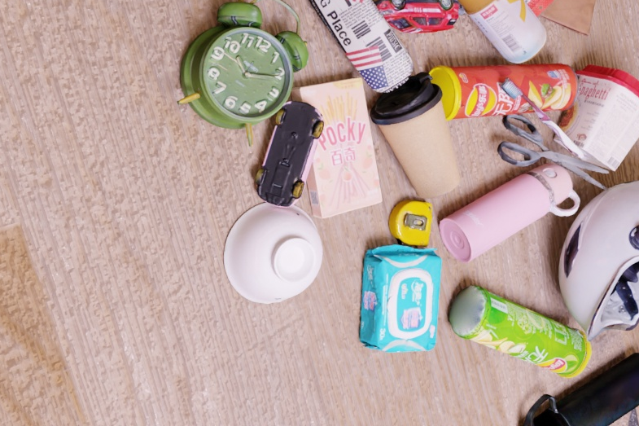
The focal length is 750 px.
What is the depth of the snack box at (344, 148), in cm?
89.3
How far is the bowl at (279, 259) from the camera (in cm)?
83.8
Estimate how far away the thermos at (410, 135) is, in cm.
92.5
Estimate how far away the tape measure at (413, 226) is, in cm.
95.2
